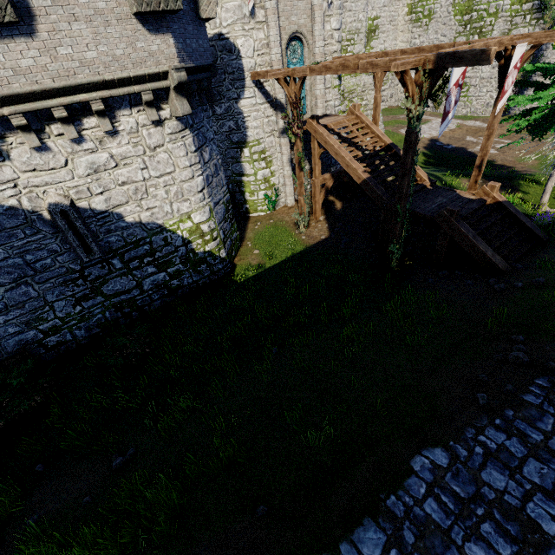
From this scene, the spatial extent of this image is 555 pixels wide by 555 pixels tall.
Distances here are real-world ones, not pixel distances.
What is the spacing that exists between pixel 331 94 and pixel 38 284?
1858cm

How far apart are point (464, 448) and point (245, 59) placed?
17311 millimetres

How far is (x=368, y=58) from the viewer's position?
544 inches

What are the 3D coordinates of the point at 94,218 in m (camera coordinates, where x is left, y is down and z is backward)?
(6.48, -2.10, -9.80)

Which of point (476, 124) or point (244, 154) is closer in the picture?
point (244, 154)

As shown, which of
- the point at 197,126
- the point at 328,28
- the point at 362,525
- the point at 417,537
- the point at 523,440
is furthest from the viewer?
the point at 328,28

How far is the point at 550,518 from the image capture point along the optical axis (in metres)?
3.81

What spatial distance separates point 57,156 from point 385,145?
46.9 ft

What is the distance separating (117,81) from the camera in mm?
8164

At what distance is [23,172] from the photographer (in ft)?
27.0

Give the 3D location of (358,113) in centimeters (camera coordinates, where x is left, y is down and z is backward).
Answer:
(-446, -904, -1526)

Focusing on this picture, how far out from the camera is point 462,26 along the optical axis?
92.0 feet

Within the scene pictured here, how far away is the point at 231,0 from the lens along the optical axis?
41.3 ft

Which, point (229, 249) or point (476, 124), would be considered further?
point (476, 124)

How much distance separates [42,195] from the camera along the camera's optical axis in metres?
8.73

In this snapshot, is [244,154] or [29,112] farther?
[244,154]

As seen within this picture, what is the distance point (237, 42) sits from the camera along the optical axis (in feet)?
44.2

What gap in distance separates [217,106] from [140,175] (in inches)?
315

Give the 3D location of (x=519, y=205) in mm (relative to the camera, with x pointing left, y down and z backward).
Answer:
(-12160, -3633, -13922)

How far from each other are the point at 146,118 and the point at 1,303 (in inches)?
312

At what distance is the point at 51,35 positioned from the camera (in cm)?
704

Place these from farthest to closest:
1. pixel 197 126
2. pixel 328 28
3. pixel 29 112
pixel 328 28 → pixel 197 126 → pixel 29 112

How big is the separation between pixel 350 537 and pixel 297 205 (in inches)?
687
